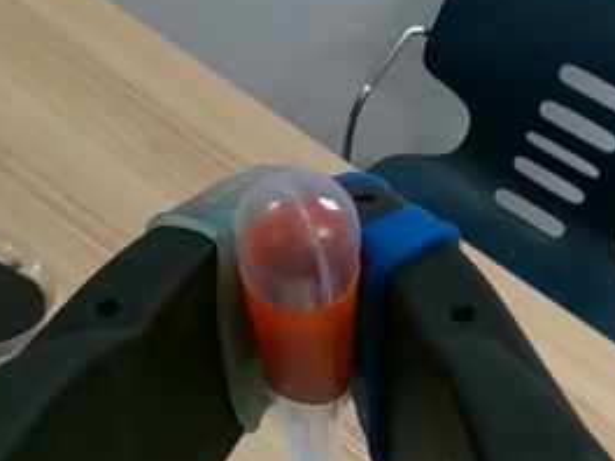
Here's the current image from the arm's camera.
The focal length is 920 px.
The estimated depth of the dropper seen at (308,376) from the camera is 10.7 cm.
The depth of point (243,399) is 11.5 cm.
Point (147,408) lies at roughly 9.2 cm from the camera.
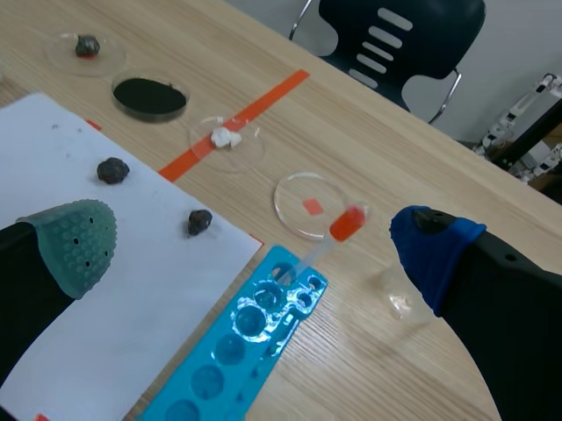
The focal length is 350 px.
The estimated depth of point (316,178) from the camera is 41.7 cm.
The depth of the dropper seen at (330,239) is 20.4 cm.
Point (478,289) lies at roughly 8.1 cm from the camera.
